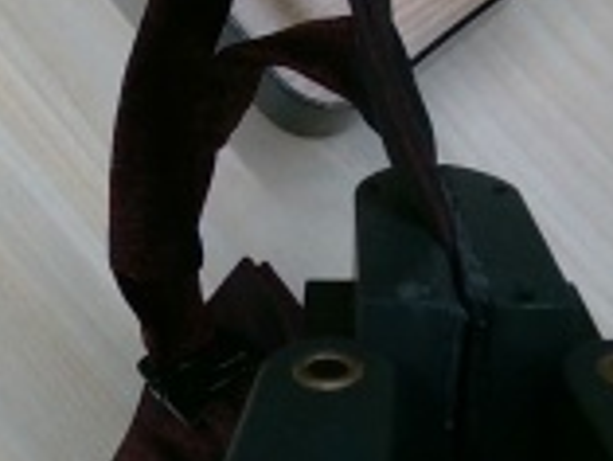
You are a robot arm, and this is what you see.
[request] From this vantage point, how far off is the spot at x=376, y=373? Reply in plain English.
[reply] The camera sees the spot at x=376, y=373 at a depth of 7.4 centimeters.
[request] Estimate the distance between the camera and the spot at x=251, y=142. Reply in plain English.
[reply] The camera's distance to the spot at x=251, y=142 comes out to 23.7 centimeters.
[request] Tell me how far into the scene the spot at x=122, y=60 sits, measured from the camera. Reply in plain English.
[reply] The camera sees the spot at x=122, y=60 at a depth of 23.6 centimeters.
[request] Please report the distance between the lens and the spot at x=111, y=115. Reply in plain English.
[reply] The spot at x=111, y=115 appears at a camera distance of 23.2 centimeters.
[request] What's the z-distance of the spot at x=263, y=95 from the camera? Reply in plain English.
[reply] In camera coordinates, the spot at x=263, y=95 has a depth of 23.2 centimeters.
